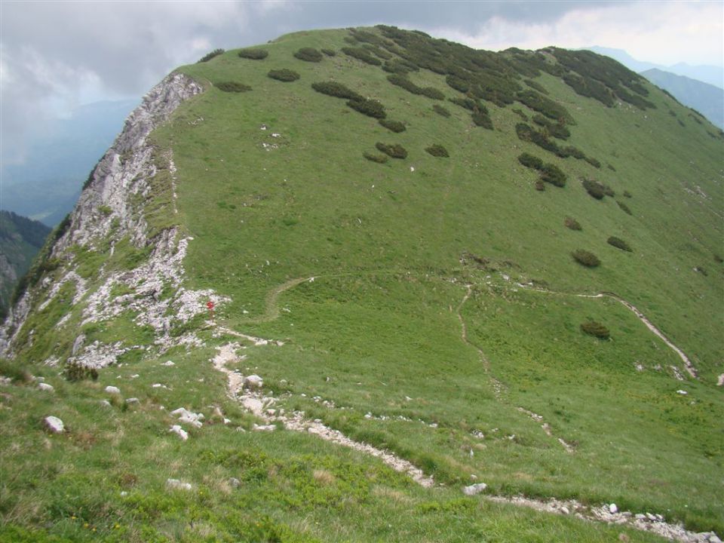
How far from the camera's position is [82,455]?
31.2 ft

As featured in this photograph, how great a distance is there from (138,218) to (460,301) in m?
30.8

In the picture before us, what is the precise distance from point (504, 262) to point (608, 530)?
1365 inches

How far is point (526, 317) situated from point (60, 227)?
52.6 metres

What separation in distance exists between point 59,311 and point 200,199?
14.7 metres

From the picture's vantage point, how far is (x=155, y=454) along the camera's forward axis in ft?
35.0

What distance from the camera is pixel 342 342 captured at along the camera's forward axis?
28797mm

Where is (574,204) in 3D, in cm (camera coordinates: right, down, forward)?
(2998, -953, 5906)

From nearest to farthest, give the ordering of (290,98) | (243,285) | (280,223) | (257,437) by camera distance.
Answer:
1. (257,437)
2. (243,285)
3. (280,223)
4. (290,98)

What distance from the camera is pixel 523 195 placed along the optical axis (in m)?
55.9

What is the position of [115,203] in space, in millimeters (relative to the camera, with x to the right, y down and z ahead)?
(-26049, -7220, 44250)

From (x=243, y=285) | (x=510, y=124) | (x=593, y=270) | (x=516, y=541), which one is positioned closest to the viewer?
(x=516, y=541)

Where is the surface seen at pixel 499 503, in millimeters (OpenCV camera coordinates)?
(3938, 6636, 11969)

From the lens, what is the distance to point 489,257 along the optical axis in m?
44.2

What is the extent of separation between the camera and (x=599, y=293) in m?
44.1

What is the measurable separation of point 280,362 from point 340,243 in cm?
1817

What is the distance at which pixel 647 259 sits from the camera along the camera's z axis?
2105 inches

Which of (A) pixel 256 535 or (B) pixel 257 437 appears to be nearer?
(A) pixel 256 535

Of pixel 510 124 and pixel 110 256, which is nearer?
pixel 110 256

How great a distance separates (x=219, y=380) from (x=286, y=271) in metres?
16.0

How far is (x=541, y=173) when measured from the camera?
62500mm

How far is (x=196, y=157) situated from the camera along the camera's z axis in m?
45.2

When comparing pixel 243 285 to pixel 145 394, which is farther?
pixel 243 285
